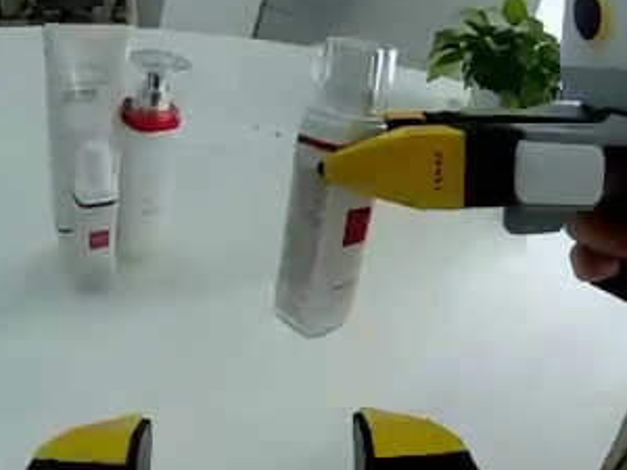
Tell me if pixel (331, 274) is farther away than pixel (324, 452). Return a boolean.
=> False
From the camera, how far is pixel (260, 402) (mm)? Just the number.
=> 277
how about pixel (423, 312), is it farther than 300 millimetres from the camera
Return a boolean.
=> True
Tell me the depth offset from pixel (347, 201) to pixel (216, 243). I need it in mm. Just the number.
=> 230
